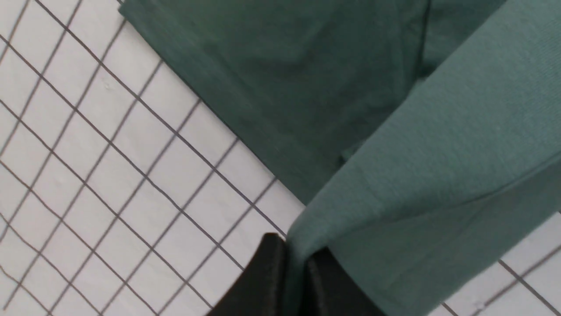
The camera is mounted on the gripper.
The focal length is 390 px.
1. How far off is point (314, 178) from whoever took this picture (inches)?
11.1 in
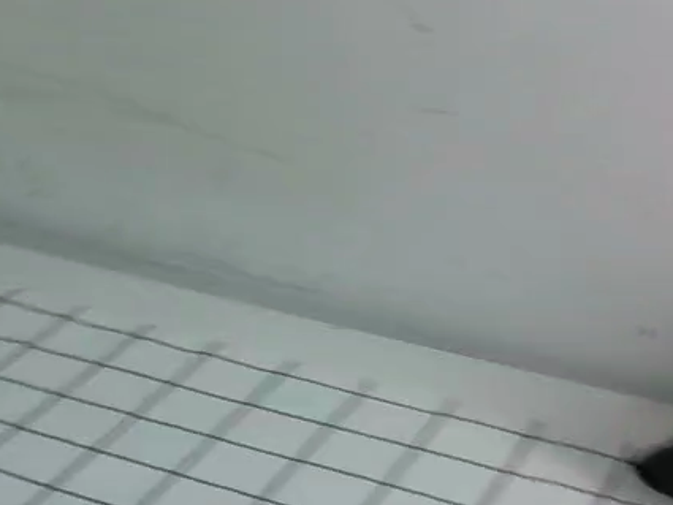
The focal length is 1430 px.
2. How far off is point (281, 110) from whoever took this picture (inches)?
34.0 in
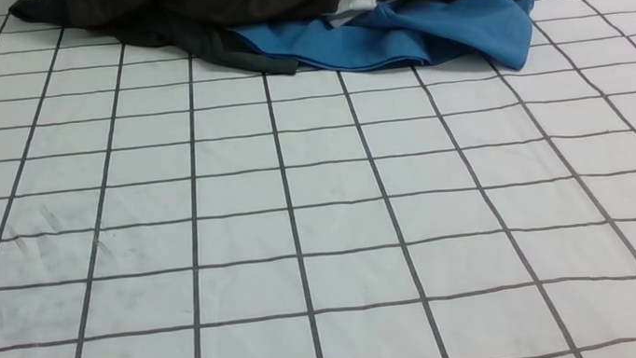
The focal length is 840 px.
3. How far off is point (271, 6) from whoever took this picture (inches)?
23.3 in
